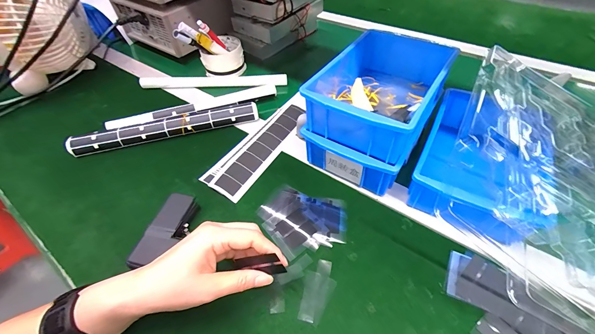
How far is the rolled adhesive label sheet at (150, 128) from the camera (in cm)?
45.6
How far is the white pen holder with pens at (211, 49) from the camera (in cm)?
55.9
